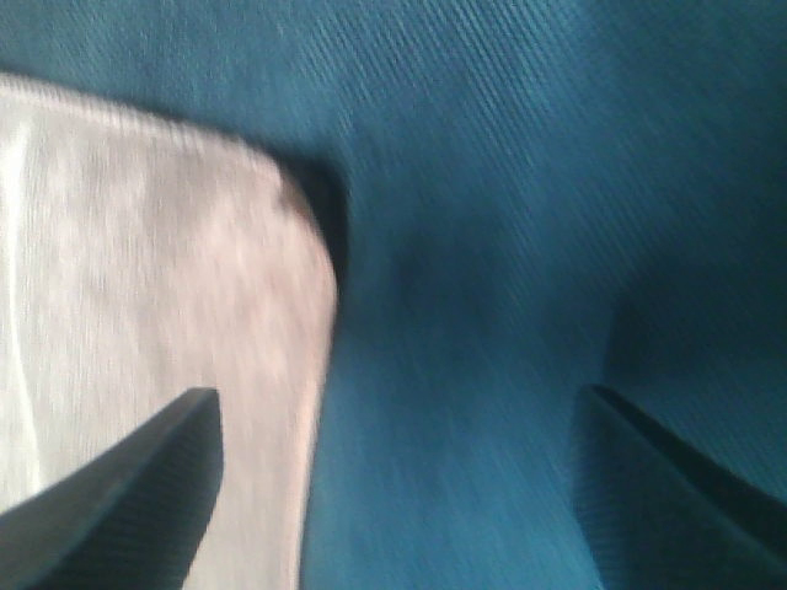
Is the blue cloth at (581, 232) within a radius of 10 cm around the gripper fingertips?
Yes.

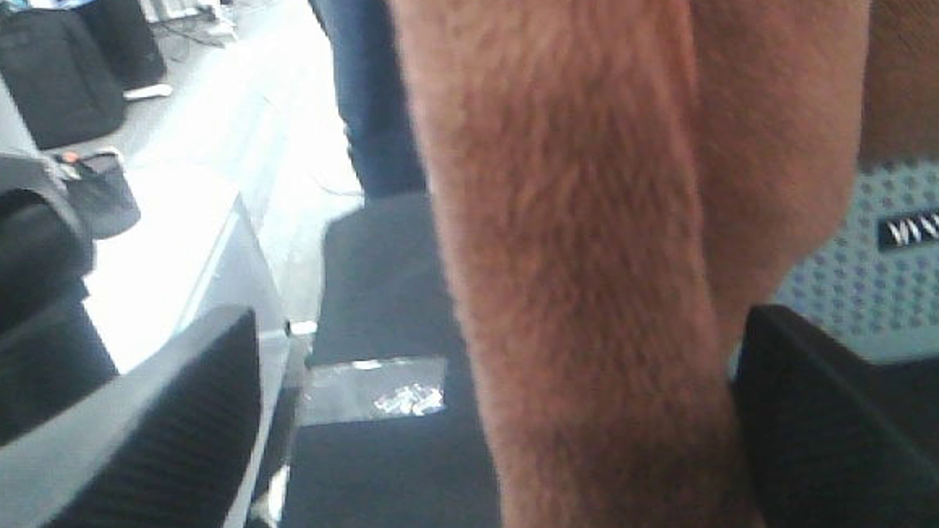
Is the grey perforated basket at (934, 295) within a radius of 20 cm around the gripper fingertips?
No.

